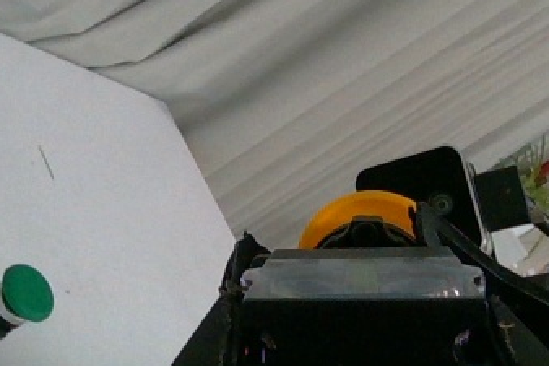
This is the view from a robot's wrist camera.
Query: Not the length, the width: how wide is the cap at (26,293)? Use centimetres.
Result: Around 3 centimetres, I'd say.
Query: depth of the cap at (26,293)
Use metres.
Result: Looks like 0.39 metres.
